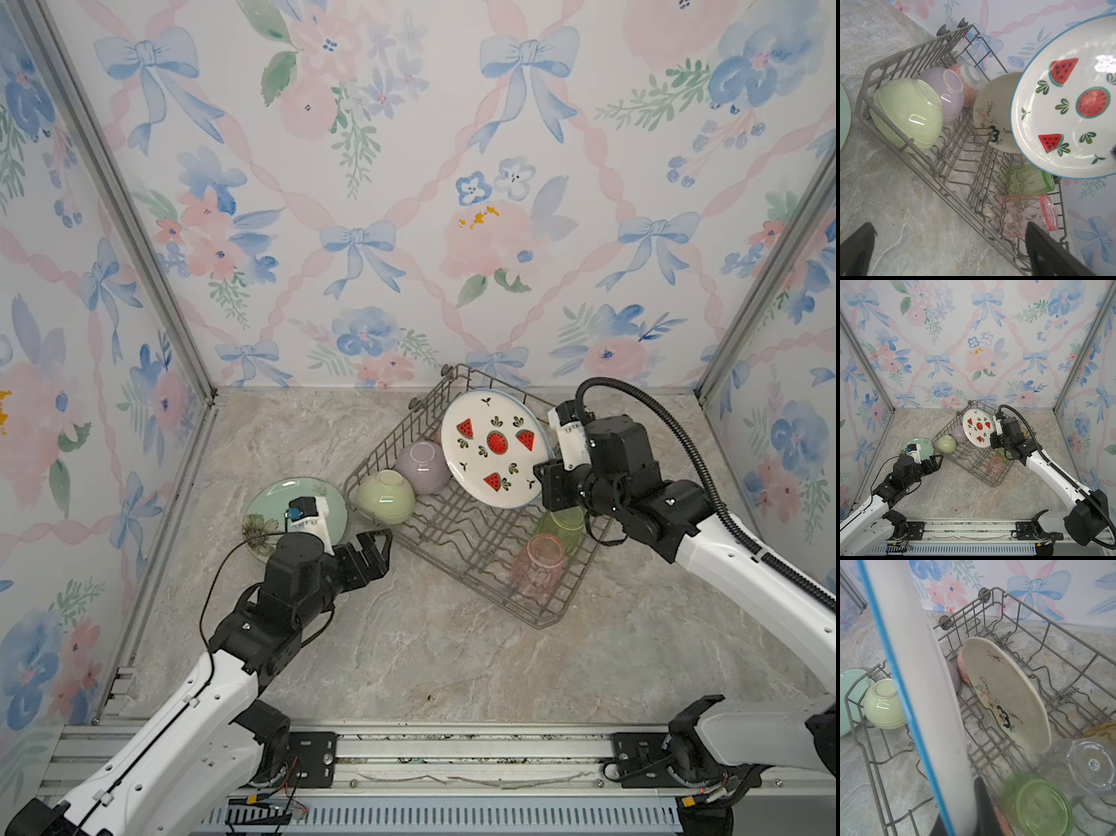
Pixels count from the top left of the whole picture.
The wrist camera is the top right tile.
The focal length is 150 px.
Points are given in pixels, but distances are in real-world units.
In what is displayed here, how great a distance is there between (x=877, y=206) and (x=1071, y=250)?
26.40 inches

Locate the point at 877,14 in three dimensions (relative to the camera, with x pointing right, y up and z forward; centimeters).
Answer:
(-22.6, 25.9, 31.5)

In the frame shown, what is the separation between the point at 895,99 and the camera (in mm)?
176

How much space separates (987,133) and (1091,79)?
0.789ft

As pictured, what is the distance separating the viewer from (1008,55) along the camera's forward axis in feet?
2.03

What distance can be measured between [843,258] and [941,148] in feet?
0.85

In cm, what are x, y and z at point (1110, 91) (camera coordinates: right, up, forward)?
(17.6, 5.9, 25.0)

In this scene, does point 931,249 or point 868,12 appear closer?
point 931,249

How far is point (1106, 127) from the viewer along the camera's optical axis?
0.877 feet

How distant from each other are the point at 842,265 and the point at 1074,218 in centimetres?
84.4

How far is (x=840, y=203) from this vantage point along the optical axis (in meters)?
0.16

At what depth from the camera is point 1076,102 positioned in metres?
0.26

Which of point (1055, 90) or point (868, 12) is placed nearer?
point (1055, 90)

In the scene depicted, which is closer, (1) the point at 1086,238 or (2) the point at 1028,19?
(2) the point at 1028,19

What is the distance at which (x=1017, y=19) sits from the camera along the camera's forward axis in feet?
1.70

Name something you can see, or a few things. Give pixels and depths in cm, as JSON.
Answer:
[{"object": "flower motif", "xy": [994, 134], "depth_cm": 43.9}]

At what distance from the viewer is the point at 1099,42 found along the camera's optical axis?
228 mm

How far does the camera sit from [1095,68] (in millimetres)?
242
